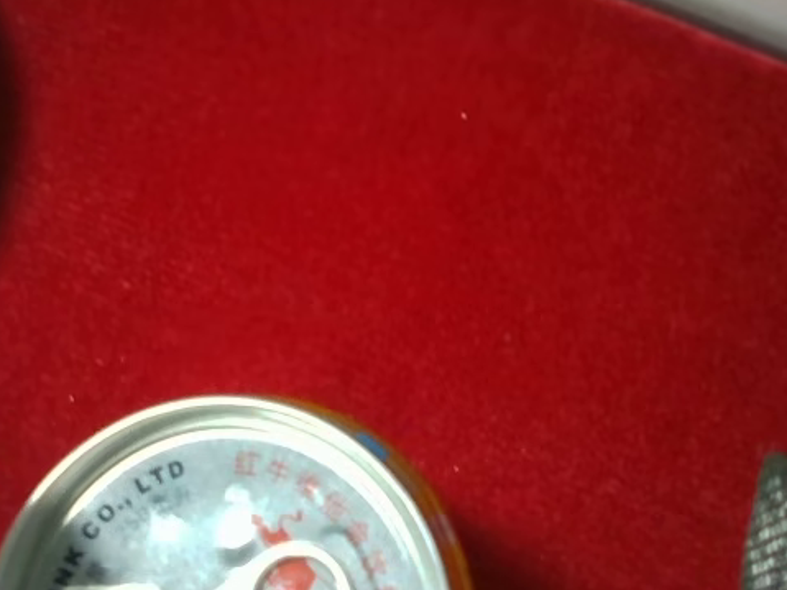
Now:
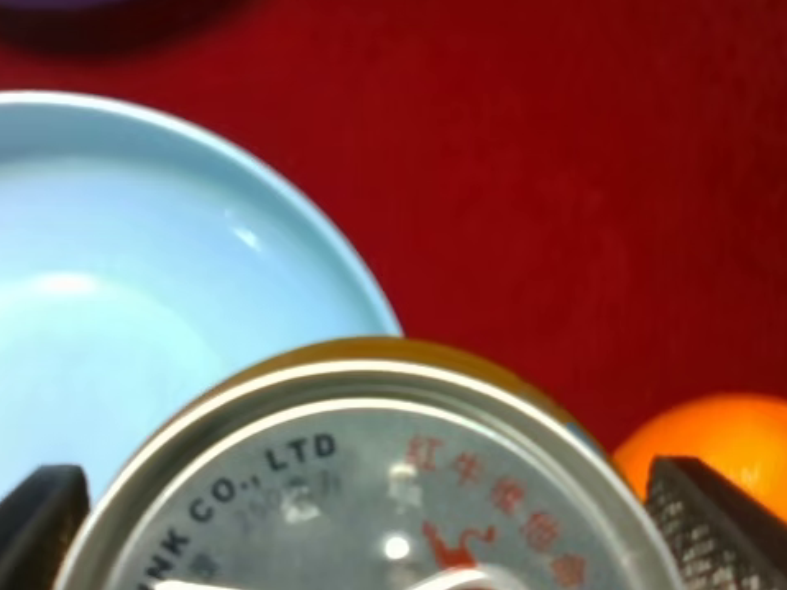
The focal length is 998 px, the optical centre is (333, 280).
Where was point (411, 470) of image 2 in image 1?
moved
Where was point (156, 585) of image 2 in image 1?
moved
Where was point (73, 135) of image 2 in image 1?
out of view
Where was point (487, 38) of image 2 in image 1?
[263, 289]
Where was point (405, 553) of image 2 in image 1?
moved
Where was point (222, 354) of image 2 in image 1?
out of view
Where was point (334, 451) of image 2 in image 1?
moved
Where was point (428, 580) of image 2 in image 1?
moved
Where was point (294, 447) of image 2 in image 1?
moved
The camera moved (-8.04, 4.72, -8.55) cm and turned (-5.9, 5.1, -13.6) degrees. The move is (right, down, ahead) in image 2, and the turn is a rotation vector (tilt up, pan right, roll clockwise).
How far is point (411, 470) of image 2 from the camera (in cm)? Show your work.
Same point in image 1: it moved, so can't triangulate
Depth by eye ≈ 9.9 cm
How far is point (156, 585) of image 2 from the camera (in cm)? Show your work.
Same point in image 1: it moved, so can't triangulate
Depth by eye ≈ 9.9 cm
